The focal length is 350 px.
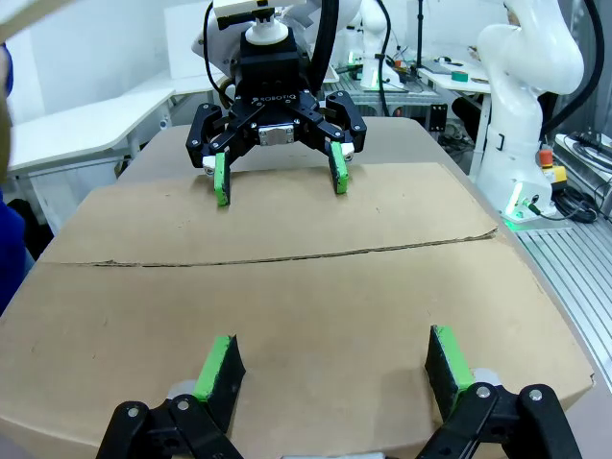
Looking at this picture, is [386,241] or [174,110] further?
[174,110]

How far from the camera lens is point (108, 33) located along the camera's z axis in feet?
5.48

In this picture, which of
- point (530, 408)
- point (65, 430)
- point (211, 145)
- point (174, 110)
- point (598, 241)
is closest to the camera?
point (530, 408)

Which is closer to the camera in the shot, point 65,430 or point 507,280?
point 65,430

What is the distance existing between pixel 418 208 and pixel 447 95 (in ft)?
5.47

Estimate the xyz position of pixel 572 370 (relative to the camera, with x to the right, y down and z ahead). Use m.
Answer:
(0.130, 0.068, 0.124)

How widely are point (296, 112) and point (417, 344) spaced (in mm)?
214

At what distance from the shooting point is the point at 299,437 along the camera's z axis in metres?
0.12

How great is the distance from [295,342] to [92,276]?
13.9 centimetres

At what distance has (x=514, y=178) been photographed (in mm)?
602

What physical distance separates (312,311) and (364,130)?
17.3cm

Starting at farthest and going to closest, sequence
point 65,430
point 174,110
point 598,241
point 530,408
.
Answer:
point 174,110, point 598,241, point 65,430, point 530,408

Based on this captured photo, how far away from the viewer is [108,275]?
197mm

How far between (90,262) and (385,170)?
0.25 m

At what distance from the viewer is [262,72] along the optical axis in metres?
0.29

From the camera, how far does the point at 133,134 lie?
901 millimetres

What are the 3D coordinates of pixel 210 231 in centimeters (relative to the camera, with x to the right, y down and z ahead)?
(-6.6, 0.2, 23.7)

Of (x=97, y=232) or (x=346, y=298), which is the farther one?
(x=97, y=232)

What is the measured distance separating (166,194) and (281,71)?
14.7 cm

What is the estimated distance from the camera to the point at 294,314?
0.17 metres

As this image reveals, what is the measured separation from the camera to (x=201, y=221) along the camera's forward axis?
0.25 meters

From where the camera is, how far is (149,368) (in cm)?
14.2

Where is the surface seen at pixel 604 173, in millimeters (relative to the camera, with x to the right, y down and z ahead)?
(763, -147, 649)
